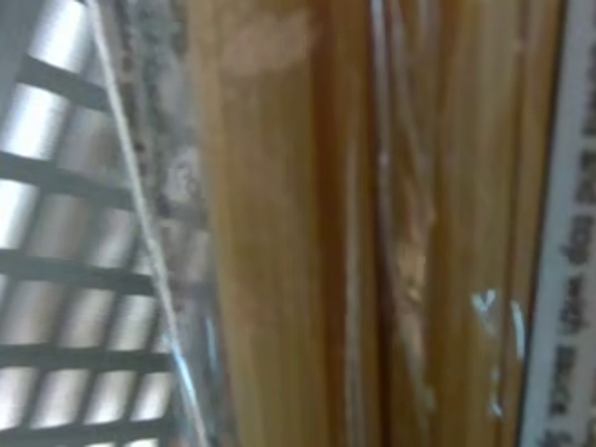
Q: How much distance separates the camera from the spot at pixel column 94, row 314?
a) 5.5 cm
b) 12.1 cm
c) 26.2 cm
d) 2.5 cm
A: c) 26.2 cm
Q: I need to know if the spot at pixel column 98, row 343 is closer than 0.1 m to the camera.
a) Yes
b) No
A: b) No
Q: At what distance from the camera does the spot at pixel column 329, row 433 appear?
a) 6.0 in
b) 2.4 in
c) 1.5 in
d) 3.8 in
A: b) 2.4 in
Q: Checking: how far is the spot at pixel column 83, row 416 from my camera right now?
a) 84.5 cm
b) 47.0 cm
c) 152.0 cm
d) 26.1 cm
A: d) 26.1 cm
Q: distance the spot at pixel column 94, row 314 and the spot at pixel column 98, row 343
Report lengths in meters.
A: 0.013 m
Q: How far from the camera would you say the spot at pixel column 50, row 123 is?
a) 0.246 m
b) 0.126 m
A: a) 0.246 m
